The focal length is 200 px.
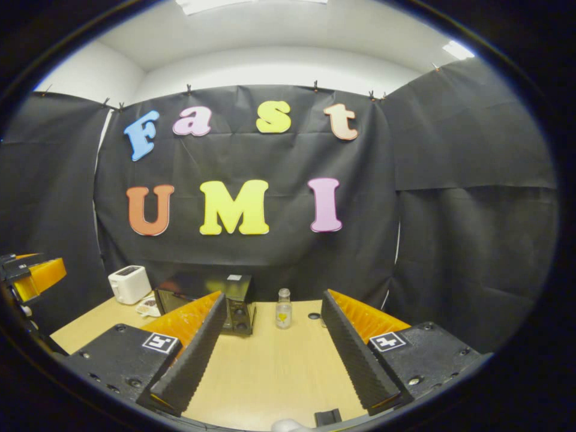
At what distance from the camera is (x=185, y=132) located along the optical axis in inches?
36.97

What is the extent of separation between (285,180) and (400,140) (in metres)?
0.736

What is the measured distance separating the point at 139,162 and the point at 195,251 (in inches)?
27.69

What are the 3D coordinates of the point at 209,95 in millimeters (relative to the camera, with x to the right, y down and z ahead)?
(-494, -924, 965)

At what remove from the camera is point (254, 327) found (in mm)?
614

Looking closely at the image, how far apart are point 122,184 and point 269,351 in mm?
1192

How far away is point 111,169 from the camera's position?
717 mm

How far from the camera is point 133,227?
32.70 inches

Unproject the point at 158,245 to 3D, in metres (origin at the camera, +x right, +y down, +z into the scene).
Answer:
(-0.716, 0.185, 0.877)

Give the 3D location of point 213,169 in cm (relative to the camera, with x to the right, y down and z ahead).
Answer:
(-39.8, -28.9, 95.5)

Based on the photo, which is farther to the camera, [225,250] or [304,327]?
[225,250]

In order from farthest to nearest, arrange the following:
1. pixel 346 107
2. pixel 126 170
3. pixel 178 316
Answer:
1. pixel 346 107
2. pixel 126 170
3. pixel 178 316

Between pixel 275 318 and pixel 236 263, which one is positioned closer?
pixel 275 318

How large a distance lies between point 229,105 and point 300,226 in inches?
37.11

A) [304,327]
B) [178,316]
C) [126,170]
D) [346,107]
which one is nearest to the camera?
[178,316]

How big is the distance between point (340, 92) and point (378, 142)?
1.671 ft

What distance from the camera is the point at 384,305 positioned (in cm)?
95.9

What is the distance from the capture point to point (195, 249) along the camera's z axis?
913mm

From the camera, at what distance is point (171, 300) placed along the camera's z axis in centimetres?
51.9

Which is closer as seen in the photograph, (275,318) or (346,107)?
(275,318)

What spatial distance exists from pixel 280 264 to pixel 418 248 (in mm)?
715

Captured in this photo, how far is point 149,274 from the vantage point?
0.824 meters

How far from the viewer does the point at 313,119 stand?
3.351 ft
